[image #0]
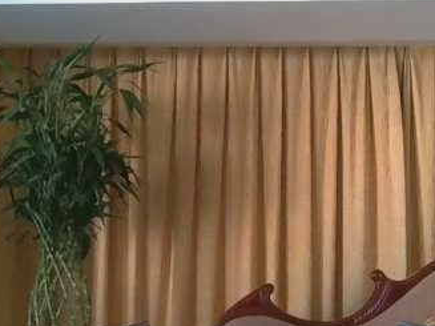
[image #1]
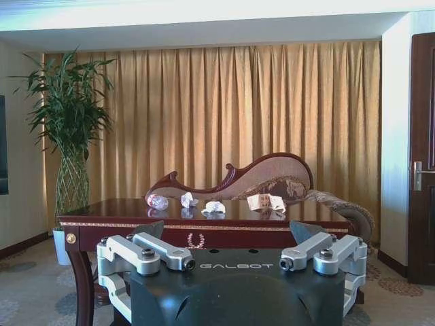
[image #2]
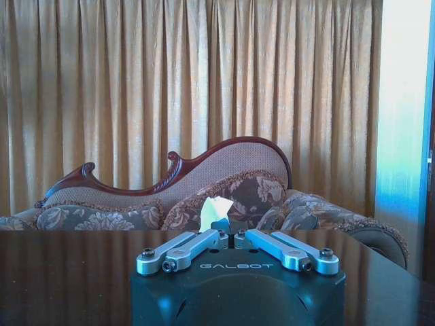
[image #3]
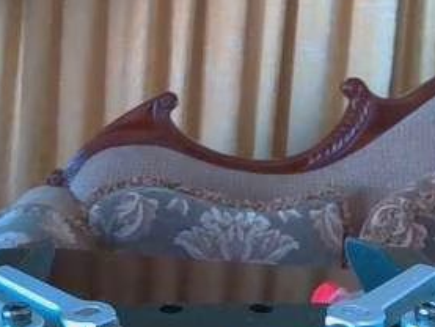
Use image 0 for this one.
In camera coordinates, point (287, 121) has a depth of 331 cm.
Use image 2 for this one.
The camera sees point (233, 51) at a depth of 233 cm.
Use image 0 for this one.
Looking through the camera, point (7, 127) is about 339 cm away.
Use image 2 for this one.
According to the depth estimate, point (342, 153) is 244 cm from the camera.
